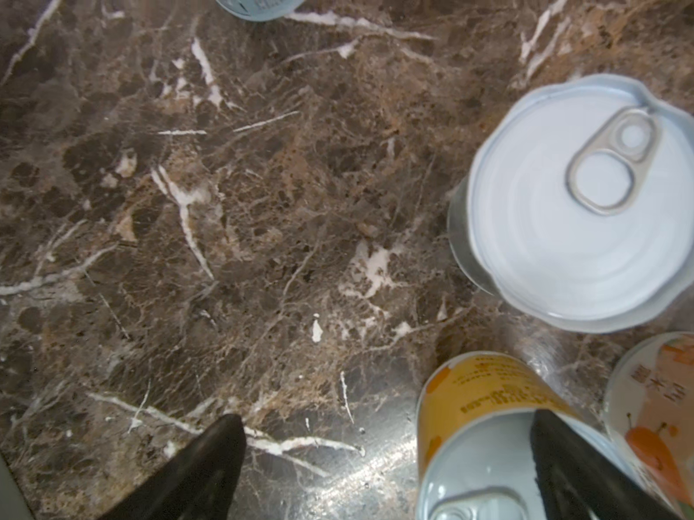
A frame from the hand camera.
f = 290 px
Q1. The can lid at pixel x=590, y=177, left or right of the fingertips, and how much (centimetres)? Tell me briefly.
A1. I'd say 6.6 cm to the right.

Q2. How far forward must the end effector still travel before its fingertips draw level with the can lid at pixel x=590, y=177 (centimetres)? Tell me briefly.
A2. Around 3.2 cm to go.

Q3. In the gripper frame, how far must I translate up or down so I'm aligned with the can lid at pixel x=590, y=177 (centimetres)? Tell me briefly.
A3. Should be 6.7 cm up.

